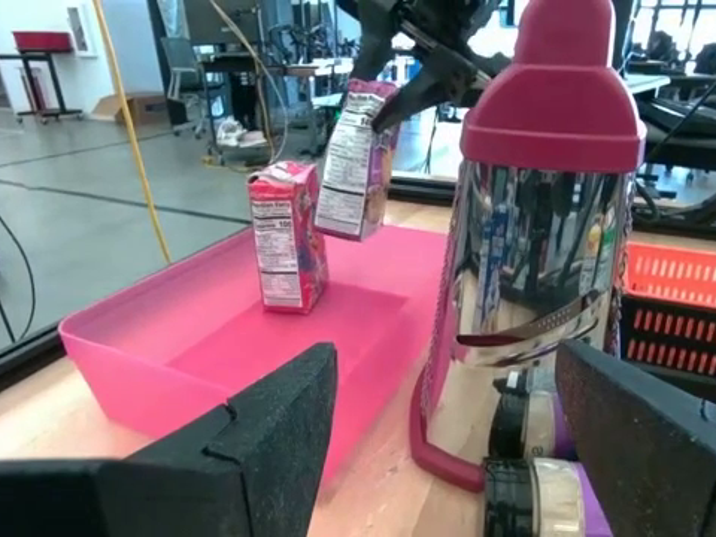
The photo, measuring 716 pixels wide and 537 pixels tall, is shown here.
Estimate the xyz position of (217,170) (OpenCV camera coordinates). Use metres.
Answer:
(-1.165, -0.814, 4.145)

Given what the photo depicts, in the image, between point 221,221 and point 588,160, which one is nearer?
point 588,160

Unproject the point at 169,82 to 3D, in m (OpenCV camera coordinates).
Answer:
(-1.773, -1.756, 4.729)

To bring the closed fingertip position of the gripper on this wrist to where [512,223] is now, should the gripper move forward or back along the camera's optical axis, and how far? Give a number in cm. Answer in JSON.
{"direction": "forward", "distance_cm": 10.2}

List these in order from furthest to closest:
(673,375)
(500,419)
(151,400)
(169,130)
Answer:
1. (169,130)
2. (673,375)
3. (151,400)
4. (500,419)

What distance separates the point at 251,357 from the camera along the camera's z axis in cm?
38.1

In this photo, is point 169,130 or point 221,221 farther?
point 169,130

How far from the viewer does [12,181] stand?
3.852m

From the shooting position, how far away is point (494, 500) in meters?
0.211

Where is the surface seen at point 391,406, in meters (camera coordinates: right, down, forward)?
(0.023, 0.094, 0.326)

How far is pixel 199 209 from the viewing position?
325.3 cm

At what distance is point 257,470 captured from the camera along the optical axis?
0.064m

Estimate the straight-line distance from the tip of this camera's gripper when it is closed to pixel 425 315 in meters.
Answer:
0.272

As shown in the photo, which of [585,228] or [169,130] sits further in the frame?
[169,130]

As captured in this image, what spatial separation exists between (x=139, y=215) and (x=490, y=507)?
10.908 ft

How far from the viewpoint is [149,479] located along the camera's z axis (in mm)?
43

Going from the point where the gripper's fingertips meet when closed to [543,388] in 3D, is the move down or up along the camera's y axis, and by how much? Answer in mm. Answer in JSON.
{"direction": "down", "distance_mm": 41}

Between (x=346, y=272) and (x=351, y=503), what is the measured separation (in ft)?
0.846

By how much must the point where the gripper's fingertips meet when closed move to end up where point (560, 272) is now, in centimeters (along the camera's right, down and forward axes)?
(7.2, -1.9, 10.3)

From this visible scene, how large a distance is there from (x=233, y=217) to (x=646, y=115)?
8.242 ft

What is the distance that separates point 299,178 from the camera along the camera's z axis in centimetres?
40.4

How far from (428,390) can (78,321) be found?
8.68 inches

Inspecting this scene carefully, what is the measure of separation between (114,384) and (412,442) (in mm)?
178

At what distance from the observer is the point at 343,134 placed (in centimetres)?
36.8

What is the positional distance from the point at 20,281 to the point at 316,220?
2.491 m

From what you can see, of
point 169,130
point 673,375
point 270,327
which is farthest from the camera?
point 169,130

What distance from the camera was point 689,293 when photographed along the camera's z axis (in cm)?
41.1
